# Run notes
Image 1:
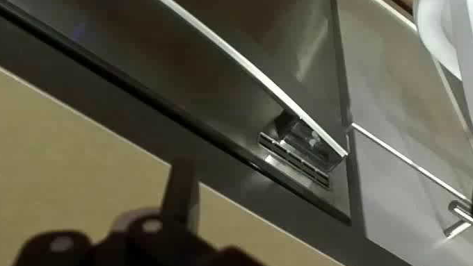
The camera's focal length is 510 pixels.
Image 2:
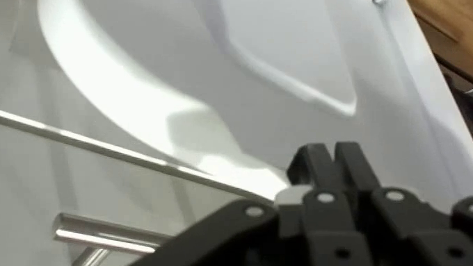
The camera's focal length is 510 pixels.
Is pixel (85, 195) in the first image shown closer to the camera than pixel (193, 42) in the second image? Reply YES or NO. NO
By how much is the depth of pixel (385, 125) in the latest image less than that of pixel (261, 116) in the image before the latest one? 9.9 cm
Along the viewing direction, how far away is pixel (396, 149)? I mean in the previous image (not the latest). 53.5 cm
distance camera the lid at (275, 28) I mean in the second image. 29.0 cm
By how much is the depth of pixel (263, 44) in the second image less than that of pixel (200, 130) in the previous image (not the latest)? 7.1 cm
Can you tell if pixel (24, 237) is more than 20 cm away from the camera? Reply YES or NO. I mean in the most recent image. YES
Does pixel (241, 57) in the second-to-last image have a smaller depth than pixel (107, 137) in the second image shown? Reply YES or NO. NO
